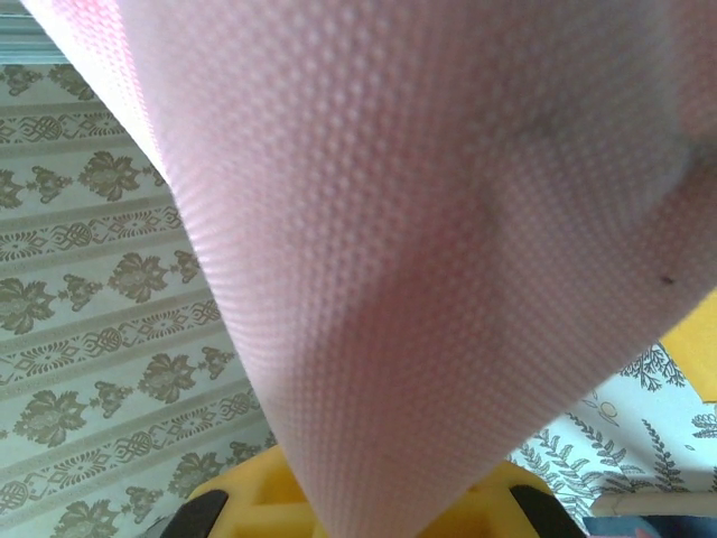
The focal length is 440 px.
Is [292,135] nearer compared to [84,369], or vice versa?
[292,135]

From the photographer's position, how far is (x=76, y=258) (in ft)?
1.809

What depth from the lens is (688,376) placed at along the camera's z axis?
6.27 inches

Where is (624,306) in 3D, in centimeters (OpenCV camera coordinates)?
(3.0, 0.4, 5.0)

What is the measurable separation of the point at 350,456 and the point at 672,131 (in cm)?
5.1

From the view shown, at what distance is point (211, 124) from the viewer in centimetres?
4.4

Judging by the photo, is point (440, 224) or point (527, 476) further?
point (527, 476)

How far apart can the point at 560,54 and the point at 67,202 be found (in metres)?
0.652

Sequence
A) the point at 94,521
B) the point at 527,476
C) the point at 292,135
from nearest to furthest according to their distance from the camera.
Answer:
the point at 292,135 → the point at 527,476 → the point at 94,521

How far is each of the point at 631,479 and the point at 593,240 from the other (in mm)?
215

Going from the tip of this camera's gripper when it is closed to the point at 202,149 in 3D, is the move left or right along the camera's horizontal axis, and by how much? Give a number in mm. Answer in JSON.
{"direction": "left", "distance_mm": 18}

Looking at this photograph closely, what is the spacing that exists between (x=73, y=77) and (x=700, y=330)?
710mm

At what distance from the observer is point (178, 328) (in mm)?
599

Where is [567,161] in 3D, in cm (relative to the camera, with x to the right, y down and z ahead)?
(2.1, -1.1, 4.4)

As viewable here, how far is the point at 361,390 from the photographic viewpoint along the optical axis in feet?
0.164

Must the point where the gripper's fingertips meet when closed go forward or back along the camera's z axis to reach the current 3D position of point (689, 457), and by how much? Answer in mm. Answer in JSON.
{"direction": "forward", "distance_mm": 87}

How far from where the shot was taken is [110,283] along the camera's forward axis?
567 mm

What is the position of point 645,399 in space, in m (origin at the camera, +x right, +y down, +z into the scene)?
(0.124, 0.057, 0.189)

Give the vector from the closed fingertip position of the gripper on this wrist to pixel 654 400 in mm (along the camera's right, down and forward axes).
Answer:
(125, 21, 93)

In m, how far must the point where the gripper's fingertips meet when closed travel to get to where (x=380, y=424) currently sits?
0.046

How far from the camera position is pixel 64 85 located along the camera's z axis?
56.7 centimetres

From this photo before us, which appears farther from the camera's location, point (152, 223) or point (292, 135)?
point (152, 223)

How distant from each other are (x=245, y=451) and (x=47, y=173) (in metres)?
0.452

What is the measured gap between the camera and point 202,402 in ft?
1.976

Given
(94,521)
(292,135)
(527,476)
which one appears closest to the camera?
(292,135)

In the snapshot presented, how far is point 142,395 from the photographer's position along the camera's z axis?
0.569m

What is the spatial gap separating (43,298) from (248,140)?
619 mm
